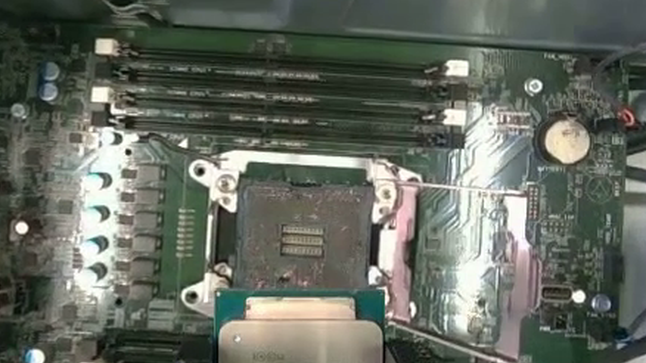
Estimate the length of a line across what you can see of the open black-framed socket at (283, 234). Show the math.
Real size ≈ 5.9 cm
Edge pixels: (235, 232), (371, 238)
Size in pixels = sqrt((371 - 235)^2 + (238 - 232)^2) = 136 px
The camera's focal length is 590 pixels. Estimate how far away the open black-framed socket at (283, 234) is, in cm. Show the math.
Distance from the camera = focal length * real size / size in pixels = 590 * 5.9 / 136 = 25.6 cm
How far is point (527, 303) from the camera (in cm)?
25.7
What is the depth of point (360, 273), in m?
0.255
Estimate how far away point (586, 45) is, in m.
0.255
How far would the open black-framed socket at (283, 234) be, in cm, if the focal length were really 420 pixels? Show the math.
Distance from the camera = focal length * real size / size in pixels = 420 * 5.9 / 136 = 18.2 cm
